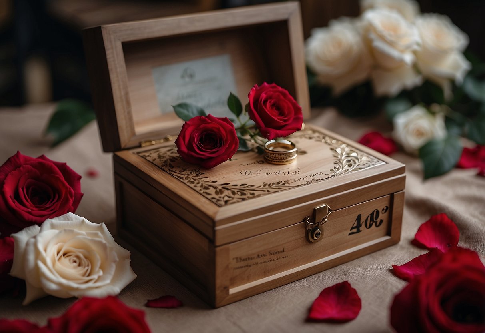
measured depth of the white rose at pixel (70,259) = 19.7 inches
the red rose at pixel (207,141) width (real) = 1.6 inches
the pair of gold rings real width = 0.9 inches
the brass latch estimated length = 1.1 inches
the red rose at pixel (207,141) distance to camera = 21.5 inches
